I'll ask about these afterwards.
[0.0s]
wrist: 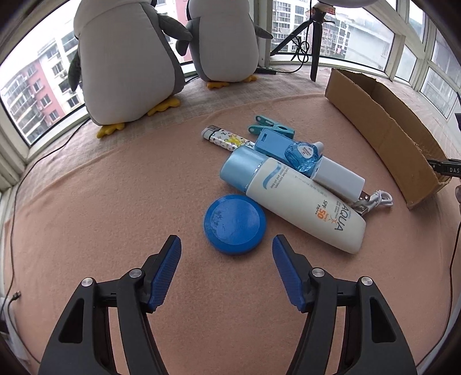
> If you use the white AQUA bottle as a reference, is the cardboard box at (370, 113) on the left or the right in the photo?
Right
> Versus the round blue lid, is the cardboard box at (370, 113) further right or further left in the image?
Right
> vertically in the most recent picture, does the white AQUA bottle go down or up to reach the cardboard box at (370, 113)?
Up
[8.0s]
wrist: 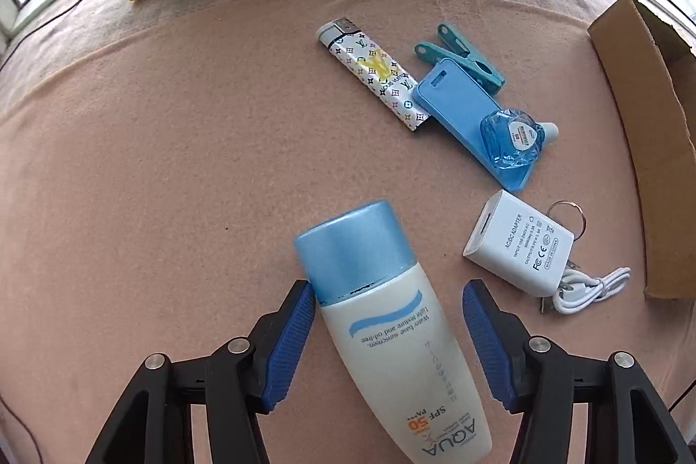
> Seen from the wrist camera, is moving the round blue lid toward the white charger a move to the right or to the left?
Right
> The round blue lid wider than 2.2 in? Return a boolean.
False
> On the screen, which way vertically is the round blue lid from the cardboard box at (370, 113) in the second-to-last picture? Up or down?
Down
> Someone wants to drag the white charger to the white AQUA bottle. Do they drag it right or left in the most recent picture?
Left
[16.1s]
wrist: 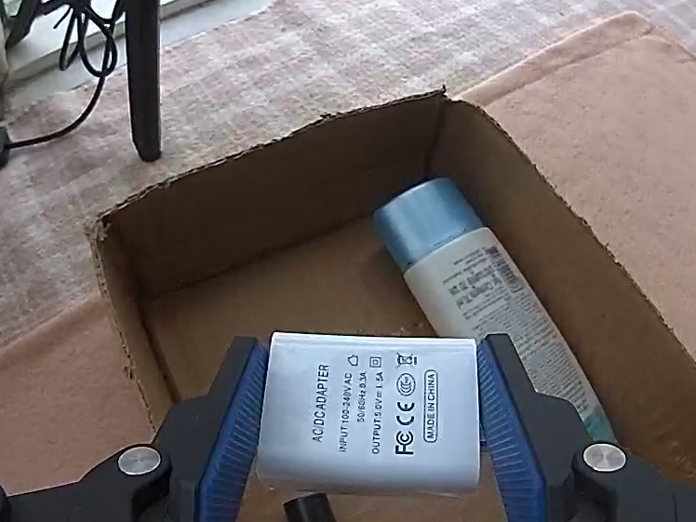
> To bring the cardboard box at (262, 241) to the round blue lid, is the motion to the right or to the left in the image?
Right
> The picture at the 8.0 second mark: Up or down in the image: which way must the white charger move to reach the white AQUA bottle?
Down
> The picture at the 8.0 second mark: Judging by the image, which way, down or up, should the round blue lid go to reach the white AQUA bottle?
Down
